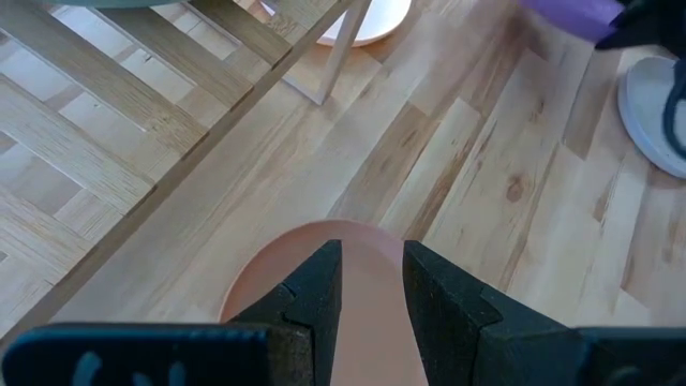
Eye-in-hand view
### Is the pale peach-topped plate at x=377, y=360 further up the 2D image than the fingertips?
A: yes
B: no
B: no

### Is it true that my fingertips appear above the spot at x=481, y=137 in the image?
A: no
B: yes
A: no

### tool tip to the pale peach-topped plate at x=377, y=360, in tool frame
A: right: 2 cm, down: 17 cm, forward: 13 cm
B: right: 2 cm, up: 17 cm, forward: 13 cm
A: right: 2 cm, down: 17 cm, forward: 13 cm

